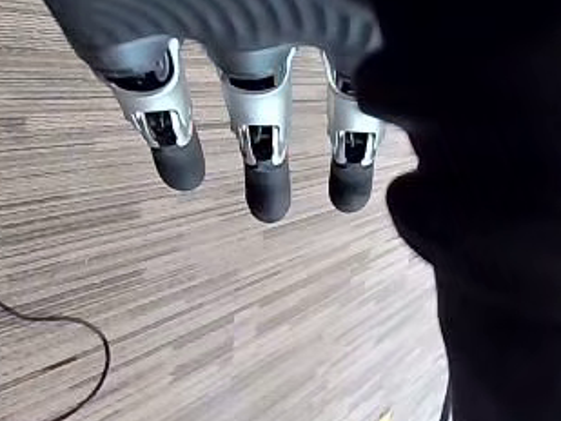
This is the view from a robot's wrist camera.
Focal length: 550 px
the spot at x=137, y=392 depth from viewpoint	96.1 centimeters.
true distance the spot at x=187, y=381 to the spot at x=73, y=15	104.3 centimeters.
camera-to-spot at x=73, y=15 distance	9.3 centimeters.
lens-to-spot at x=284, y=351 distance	130.2 centimeters.
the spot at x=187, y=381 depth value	105.9 centimeters.
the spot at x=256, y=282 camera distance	114.7 centimeters.
